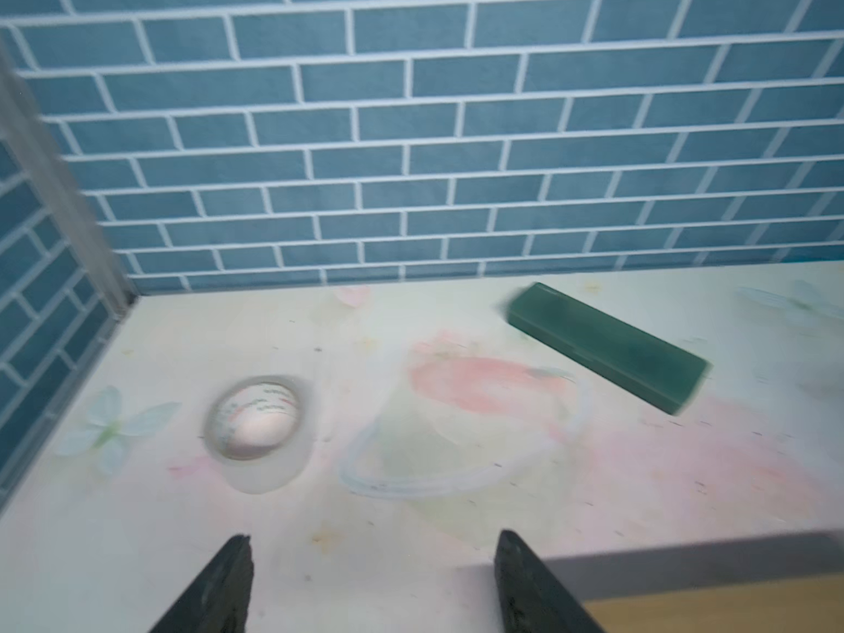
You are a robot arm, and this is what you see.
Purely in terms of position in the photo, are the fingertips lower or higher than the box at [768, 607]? higher
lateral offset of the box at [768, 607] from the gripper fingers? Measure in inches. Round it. 9 inches right
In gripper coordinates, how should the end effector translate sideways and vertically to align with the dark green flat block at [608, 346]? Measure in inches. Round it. 11 inches right; 4 inches down
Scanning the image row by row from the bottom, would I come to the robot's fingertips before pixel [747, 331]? yes
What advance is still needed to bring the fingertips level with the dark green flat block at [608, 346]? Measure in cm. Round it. 30 centimetres
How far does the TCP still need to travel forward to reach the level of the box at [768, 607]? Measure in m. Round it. 0.06 metres
